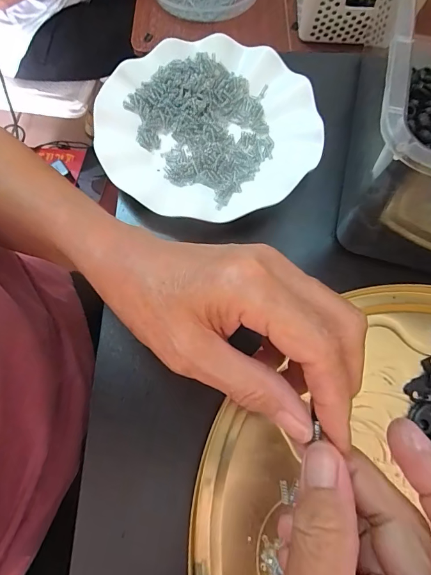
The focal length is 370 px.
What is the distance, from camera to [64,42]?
74.8 centimetres

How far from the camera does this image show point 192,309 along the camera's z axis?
166 millimetres

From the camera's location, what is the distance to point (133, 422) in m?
0.42

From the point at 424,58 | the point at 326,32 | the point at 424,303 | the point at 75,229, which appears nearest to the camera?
the point at 75,229

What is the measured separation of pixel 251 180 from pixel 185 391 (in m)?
0.24

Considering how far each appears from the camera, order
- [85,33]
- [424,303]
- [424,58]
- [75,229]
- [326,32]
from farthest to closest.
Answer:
[85,33] > [326,32] > [424,58] > [424,303] > [75,229]

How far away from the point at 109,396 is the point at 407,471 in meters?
0.32

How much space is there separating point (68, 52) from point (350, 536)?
957mm

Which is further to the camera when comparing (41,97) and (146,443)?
(41,97)

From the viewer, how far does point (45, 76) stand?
759 millimetres

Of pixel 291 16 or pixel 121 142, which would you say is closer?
pixel 121 142

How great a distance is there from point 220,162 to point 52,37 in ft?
2.39

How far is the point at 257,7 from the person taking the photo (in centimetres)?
67.0

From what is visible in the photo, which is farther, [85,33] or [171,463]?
[85,33]

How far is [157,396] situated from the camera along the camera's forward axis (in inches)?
16.65

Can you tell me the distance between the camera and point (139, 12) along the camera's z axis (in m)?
0.63

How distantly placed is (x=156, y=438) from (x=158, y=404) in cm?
3.2

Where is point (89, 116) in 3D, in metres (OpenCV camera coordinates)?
(-0.359, -0.489, 0.968)

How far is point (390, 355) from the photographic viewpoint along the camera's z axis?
26.8cm

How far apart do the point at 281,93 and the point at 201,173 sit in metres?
0.11

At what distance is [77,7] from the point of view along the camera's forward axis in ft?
2.40

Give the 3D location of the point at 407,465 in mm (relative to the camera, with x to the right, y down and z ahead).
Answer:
(74, 67, 163)

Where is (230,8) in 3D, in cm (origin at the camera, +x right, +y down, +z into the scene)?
(2.6, -50.4, 59.9)
